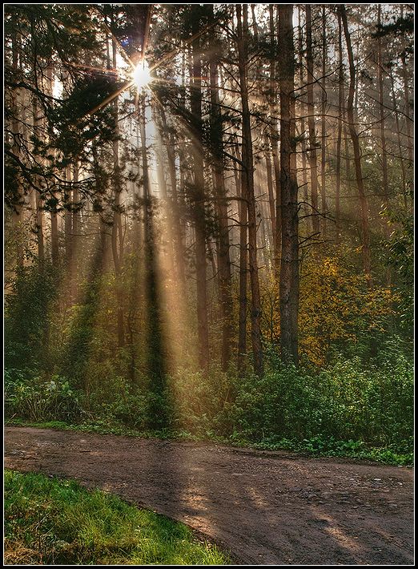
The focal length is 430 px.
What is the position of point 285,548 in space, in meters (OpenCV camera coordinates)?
(0.77, 2.65, 4.34)

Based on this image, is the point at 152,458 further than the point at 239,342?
No

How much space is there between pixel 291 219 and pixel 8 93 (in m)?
7.44

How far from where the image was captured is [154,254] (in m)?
13.8

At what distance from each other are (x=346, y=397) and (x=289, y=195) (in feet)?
18.8

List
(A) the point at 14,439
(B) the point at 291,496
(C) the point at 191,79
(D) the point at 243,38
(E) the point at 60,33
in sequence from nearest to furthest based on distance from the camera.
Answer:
(B) the point at 291,496, (E) the point at 60,33, (A) the point at 14,439, (D) the point at 243,38, (C) the point at 191,79

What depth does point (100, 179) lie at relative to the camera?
6953 millimetres

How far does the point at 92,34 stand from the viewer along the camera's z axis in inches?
274

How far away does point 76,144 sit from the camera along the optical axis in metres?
6.69

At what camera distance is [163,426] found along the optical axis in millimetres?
9484

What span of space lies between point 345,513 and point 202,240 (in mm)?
9922

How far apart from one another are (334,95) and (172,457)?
107 feet

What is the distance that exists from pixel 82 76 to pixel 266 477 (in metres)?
7.20

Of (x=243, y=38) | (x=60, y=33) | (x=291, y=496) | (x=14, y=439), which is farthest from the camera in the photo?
(x=243, y=38)

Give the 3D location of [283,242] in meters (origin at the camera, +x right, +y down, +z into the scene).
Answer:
(2.06, -1.17, 11.98)

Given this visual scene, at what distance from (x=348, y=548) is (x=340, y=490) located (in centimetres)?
165

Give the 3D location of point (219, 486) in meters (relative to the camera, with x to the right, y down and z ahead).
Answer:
(0.14, 2.81, 6.02)

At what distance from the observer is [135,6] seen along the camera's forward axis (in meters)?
9.82

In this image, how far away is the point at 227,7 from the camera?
470 inches

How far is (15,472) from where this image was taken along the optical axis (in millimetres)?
6031

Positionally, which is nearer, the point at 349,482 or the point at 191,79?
the point at 349,482

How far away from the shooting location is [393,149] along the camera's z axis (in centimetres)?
2830

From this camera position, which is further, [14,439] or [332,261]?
[332,261]
